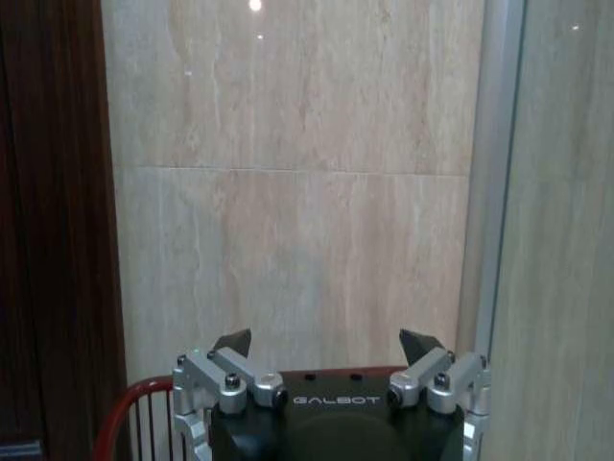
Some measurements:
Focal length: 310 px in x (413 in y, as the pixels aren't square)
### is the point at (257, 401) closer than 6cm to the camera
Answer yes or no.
no

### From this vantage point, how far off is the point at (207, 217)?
about 45.4cm

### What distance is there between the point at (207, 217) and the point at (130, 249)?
about 11.6cm

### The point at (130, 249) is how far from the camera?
about 44.9cm

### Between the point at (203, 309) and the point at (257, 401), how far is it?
about 37.8cm

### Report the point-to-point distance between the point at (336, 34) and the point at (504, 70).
about 24.1cm

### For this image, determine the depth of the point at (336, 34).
about 43.4cm

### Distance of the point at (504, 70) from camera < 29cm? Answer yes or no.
no

